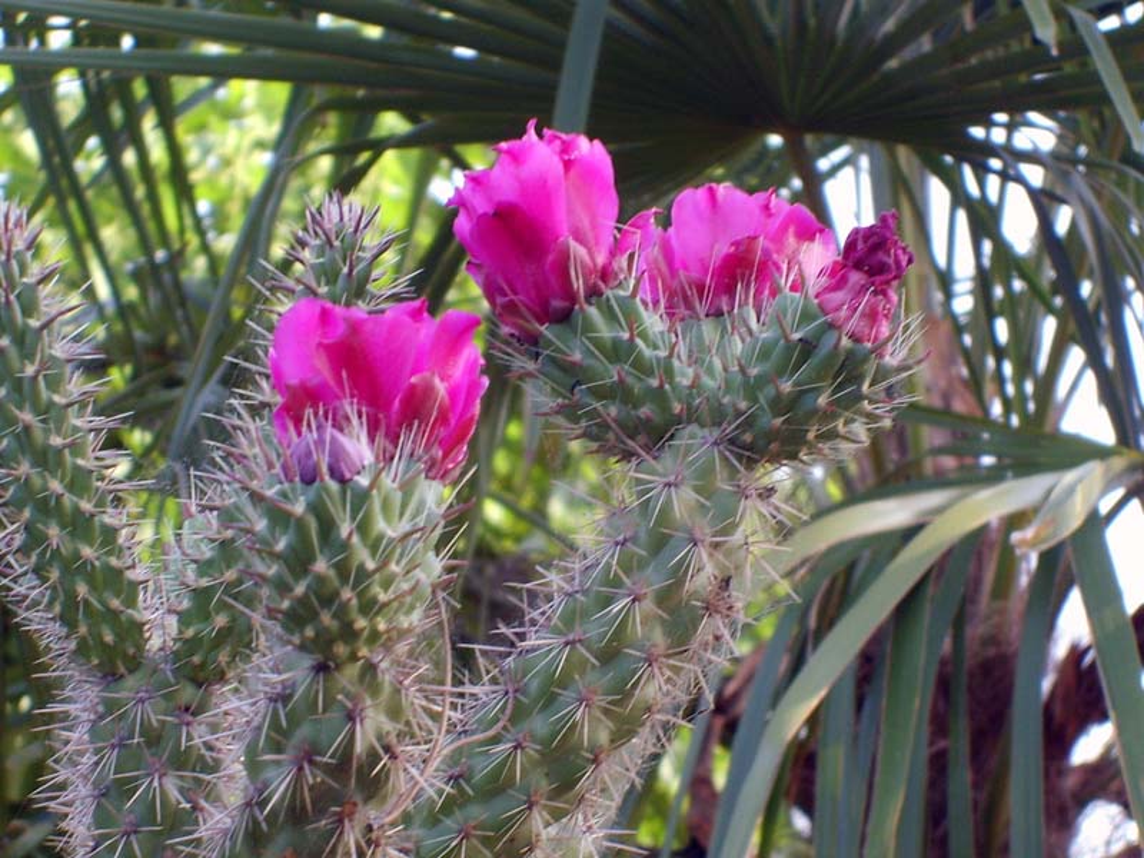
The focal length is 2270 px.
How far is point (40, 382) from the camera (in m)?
0.555
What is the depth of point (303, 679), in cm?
48.2
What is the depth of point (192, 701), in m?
0.541
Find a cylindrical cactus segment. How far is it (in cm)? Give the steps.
Position in the image: (711, 378)
Edge pixels: (528, 366), (883, 386)
Span in the image = √((883 − 528)² + (386 − 366)²) = 356 px
Actual span ≈ 8.5 cm
Distance = focal length × actual span ÷ span in the image = 2270 × 8.5 ÷ 356 = 54.2 cm
